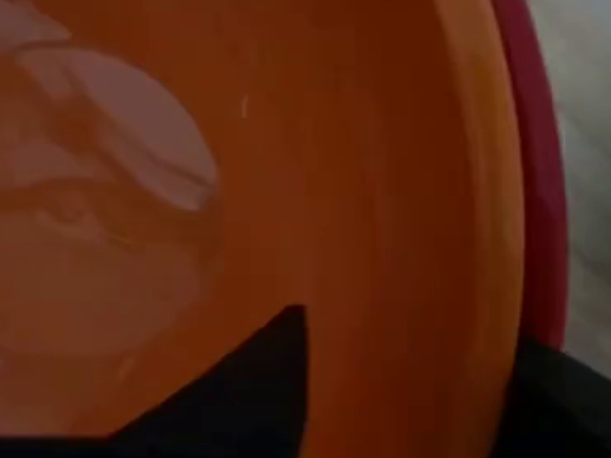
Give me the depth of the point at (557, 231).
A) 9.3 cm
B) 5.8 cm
A)
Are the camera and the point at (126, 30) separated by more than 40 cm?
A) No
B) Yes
A)
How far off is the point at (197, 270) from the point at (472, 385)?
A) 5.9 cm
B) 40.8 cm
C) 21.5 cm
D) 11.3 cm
D)
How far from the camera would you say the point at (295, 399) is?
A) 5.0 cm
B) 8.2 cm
B)
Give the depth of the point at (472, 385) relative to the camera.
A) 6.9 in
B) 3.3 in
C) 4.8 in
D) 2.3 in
B)
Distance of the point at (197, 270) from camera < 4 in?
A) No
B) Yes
A)
